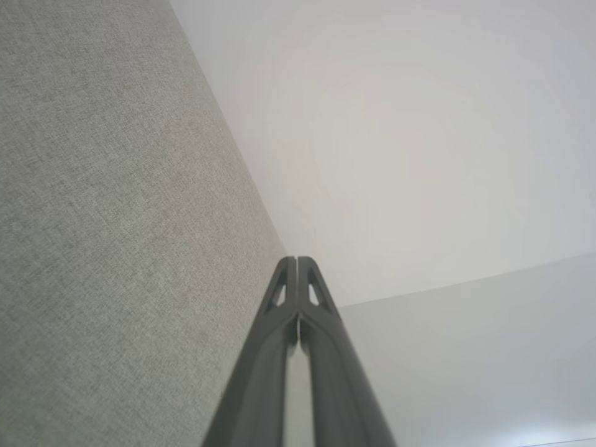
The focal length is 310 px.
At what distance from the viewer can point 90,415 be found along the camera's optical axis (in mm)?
157

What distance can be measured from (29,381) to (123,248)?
0.273 ft

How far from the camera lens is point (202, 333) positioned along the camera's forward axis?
0.245 meters

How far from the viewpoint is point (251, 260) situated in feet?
1.215

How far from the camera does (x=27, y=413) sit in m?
0.133

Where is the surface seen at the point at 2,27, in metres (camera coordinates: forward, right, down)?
(0.157, -0.164, -0.109)

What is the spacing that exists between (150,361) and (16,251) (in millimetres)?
100

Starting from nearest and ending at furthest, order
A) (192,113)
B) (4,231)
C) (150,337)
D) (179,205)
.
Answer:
1. (4,231)
2. (150,337)
3. (179,205)
4. (192,113)

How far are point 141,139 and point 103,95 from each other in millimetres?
39

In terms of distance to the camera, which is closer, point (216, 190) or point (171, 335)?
point (171, 335)

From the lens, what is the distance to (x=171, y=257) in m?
0.235

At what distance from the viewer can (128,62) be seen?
0.257m

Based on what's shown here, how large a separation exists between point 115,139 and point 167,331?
14.2cm

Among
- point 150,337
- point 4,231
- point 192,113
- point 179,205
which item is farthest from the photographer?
point 192,113

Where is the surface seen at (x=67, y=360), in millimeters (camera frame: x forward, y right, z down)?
(153, -117, 70)

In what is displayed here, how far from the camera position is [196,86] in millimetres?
381

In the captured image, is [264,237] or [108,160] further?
[264,237]

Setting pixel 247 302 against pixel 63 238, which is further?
pixel 247 302

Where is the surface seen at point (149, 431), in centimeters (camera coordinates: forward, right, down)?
(18.4, -9.0, 12.6)

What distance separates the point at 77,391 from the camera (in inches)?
6.05

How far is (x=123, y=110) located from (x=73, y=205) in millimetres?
99

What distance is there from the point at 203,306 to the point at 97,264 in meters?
0.097

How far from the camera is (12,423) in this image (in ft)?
0.418
